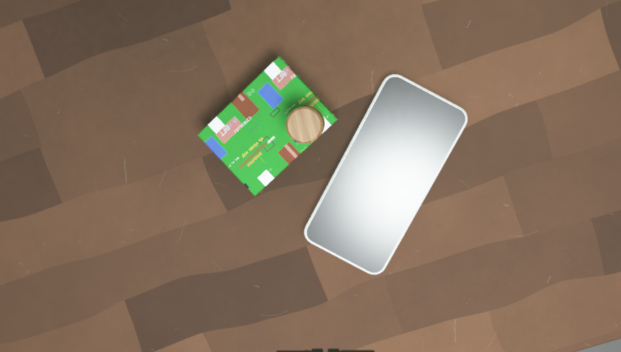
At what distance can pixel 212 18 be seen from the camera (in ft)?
1.51

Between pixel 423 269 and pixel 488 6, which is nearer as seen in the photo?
pixel 488 6

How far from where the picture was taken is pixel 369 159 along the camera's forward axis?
0.46m

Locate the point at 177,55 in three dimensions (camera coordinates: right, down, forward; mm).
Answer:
(-111, -101, 466)

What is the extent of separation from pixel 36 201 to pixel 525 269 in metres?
0.43

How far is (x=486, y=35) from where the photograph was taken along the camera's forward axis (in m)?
0.45

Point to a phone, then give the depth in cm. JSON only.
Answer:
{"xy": [385, 174], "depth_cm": 45.9}

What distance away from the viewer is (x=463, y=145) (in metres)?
0.46

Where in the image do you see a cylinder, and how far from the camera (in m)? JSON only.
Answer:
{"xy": [305, 124], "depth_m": 0.388}

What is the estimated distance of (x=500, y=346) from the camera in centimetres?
47.9

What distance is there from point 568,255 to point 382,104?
20.2 cm

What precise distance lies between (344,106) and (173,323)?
0.798 feet

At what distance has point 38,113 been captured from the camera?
0.48 meters

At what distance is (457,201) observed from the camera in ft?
1.53

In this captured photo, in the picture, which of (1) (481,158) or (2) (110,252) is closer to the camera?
(1) (481,158)

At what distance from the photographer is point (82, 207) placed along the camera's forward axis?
19.20 inches

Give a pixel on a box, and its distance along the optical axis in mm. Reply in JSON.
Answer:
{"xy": [262, 126], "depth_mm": 430}

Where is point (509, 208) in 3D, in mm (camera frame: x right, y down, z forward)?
(167, 27, 464)

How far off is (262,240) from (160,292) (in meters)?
0.10

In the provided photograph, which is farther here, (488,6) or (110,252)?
(110,252)
